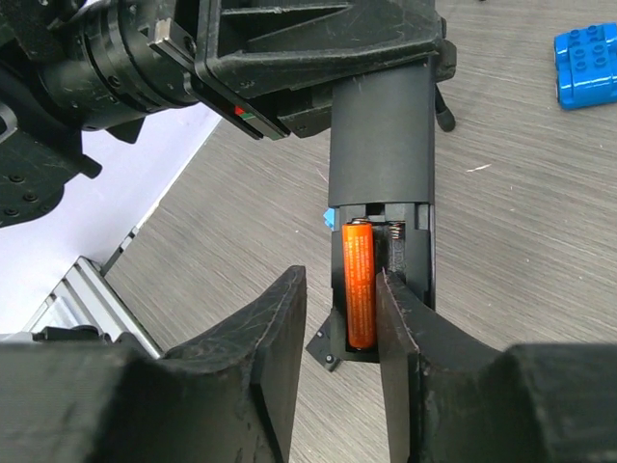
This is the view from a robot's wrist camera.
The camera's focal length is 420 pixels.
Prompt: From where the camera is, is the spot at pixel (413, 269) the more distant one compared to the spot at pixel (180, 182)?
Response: No

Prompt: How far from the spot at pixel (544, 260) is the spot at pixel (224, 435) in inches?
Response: Roughly 14.3 inches

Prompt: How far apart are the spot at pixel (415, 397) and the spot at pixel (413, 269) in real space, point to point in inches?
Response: Roughly 2.2 inches

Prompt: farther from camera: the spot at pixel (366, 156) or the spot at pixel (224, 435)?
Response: The spot at pixel (366, 156)

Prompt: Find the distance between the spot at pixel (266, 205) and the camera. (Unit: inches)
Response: Roughly 22.0 inches

